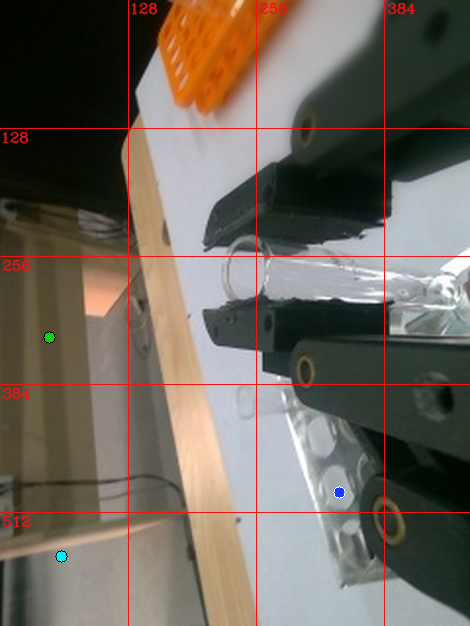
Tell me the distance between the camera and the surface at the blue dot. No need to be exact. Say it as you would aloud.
Nineteen centimetres
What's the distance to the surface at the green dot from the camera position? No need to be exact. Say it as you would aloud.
One hundred sixty centimetres
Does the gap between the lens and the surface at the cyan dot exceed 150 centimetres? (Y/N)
Y
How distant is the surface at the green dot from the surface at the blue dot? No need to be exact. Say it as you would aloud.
One hundred sixty centimetres
